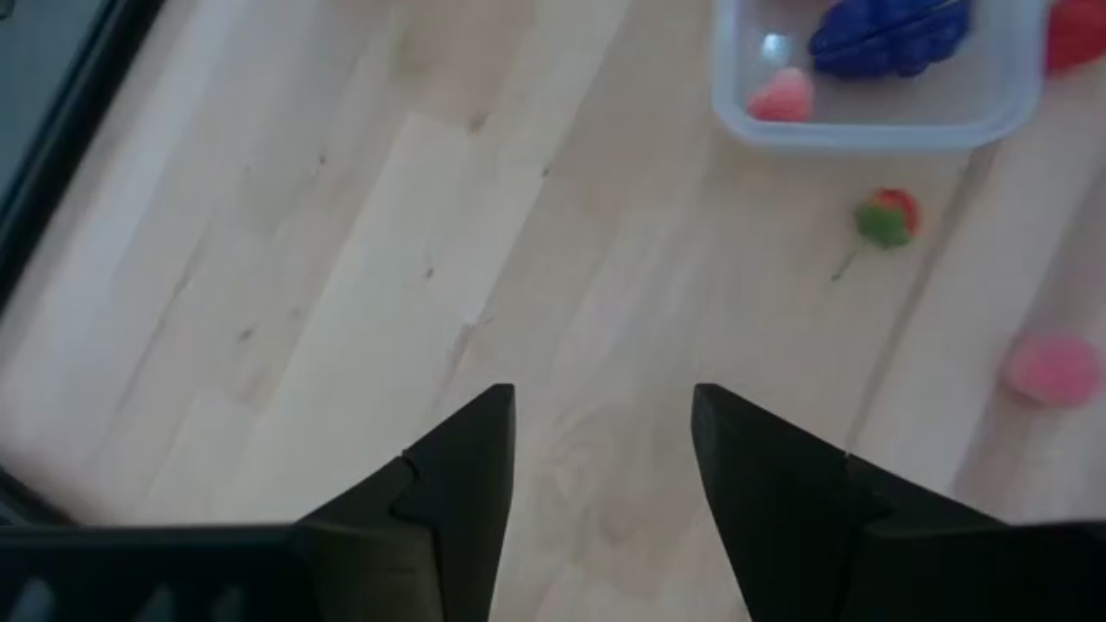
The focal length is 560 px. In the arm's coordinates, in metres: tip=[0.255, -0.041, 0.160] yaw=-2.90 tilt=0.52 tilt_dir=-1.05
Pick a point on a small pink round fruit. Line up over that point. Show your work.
Small pink round fruit: pixel (1055, 368)
Going straight down, the gripper lands at: (634, 403)
Error right in the picture ≈ 0.172 m
Error up in the picture ≈ 0.014 m
Picture right, in the arm's axes = (cos(yaw), sin(yaw)) = (cos(-2.90), sin(-2.90)) = (-0.971, -0.239)
Picture up, in the arm's axes = (-sin(yaw), cos(yaw)) = (0.239, -0.971)
Move = error right × picture right + error up × picture up = 0.172 × (-0.971, -0.239) + 0.014 × (0.239, -0.971) = (-0.164, -0.055) m
Target = tip + move = (0.255, -0.041) + (-0.164, -0.055) = (0.091, -0.096) m
Distance to move = √((-0.164)² + (-0.055)²) = 0.173 m
Lined up already (within 0.02 m)? 0.173 ≥ 0.02, so no
